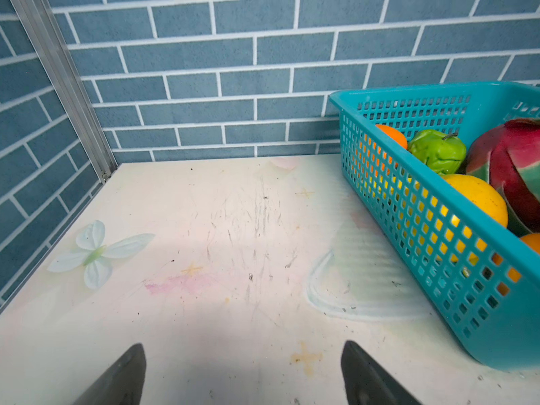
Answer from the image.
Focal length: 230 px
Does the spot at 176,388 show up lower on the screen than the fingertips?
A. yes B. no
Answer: A
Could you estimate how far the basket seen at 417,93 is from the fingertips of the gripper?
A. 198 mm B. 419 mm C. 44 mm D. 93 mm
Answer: B
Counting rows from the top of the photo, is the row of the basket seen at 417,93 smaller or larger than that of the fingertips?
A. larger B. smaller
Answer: B
